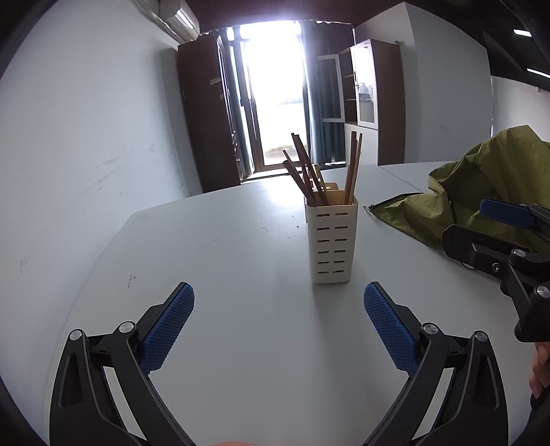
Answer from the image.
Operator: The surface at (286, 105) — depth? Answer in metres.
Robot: It's roughly 2.915 metres from the lens.
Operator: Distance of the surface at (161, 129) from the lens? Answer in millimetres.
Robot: Depth: 1285 millimetres.
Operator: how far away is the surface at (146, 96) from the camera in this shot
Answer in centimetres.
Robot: It's 102.3 centimetres away.
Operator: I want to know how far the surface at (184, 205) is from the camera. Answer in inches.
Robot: That's 31.8 inches.
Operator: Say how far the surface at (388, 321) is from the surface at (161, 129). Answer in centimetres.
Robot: About 170.9 centimetres, straight-line.
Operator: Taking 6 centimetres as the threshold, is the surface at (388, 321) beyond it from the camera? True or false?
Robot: True.
